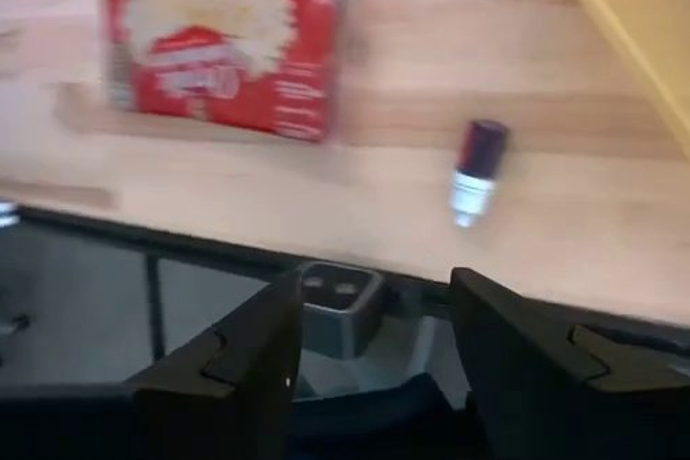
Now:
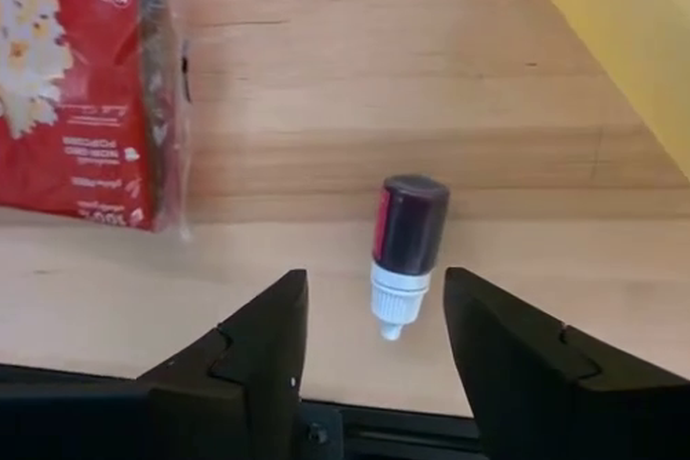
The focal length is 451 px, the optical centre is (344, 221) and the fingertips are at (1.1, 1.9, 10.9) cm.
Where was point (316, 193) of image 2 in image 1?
[422, 128]
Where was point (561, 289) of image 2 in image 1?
[580, 203]
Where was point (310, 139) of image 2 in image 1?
[422, 94]
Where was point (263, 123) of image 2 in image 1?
[393, 82]
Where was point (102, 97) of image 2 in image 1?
[307, 58]
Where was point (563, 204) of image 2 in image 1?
[588, 144]
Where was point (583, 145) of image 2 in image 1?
[605, 105]
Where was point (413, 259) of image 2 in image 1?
[482, 169]
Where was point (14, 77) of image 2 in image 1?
[258, 45]
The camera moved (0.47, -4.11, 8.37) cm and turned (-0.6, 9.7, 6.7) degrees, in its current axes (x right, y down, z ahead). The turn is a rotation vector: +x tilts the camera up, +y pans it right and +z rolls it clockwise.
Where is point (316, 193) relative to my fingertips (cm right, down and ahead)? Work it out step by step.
In image 1: (422, 128)
Lens distortion: small
Without the rotation = (422, 128) rotated by (0.6, -9.7, -6.7) degrees = (334, 120)
Parallax in y = 120 - 193 = -73 px
Pixels from centre = 120 - 221 = -101 px
Depth = (focal length × move down - pixels from centre × move ahead) / parallax = (451 × (-4.11) - (-101) × 8.37) / (-73) = (-1853.61 - (-845.37)) / (-73) = -1008.24 / (-73) = 13.8 cm
Right of the camera = (x - centre x) × depth / focal length = (316 - 344) × 13.8 / 451 = -0.9 cm
Down from the camera = (y - centre y) × depth / focal length = (193 - 221) × 13.8 / 451 = -0.9 cm
Offset = (right, down, depth) - fingertips = (-0.9, -0.9, 13.8) - (1.1, 1.9, 10.9) = (-2.0, -2.8, 2.9) cm
Between the fingers? no
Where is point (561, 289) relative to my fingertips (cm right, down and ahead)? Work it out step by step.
In image 1: (580, 203)
Lens distortion: small
Without the rotation = (580, 203) rotated by (0.6, -9.7, -6.7) degrees = (487, 178)
Parallax in y = 178 - 289 = -111 px
Pixels from centre = 178 - 221 = -43 px
Depth = (focal length × move down - pixels from centre × move ahead) / parallax = (451 × (-4.11) - (-43) × 8.37) / (-111) = (-1853.61 - (-359.91)) / (-111) = -1493.7 / (-111) = 13.5 cm
Right of the camera = (x - centre x) × depth / focal length = (561 - 344) × 13.5 / 451 = 6.5 cm
Down from the camera = (y - centre y) × depth / focal length = (289 - 221) × 13.5 / 451 = 2.0 cm
Offset = (right, down, depth) - fingertips = (6.5, 2.0, 13.5) - (1.1, 1.9, 10.9) = (5.4, 0.1, 2.6) cm
Between the fingers? no
